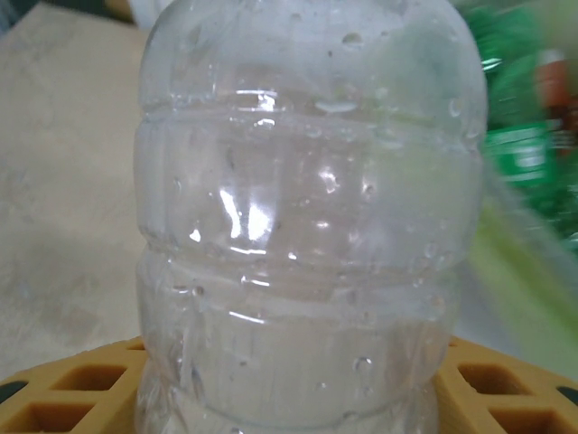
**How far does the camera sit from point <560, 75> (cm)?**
26.0

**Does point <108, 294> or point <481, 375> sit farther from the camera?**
point <108, 294>

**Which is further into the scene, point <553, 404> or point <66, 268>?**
point <66, 268>

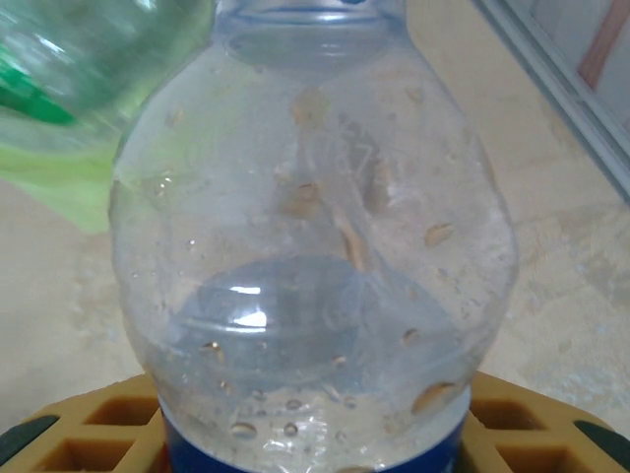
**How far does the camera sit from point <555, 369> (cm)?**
32.8

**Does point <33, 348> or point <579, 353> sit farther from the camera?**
point <33, 348>

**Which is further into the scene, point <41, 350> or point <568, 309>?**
point <41, 350>

